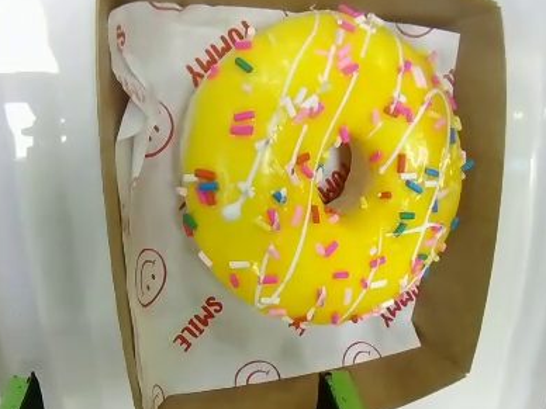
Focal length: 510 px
far object pixel column 256, row 350 vs pixel column 192, row 113: Pixel column 256, row 350.
depth of pixel column 6, row 245: 13 cm.
distance from camera to pixel column 420, row 78: 14 cm.
deeper of pixel column 155, row 236 and pixel column 443, row 271: Pixel column 443, row 271.
estimated depth of pixel column 3, row 200: 13 cm.
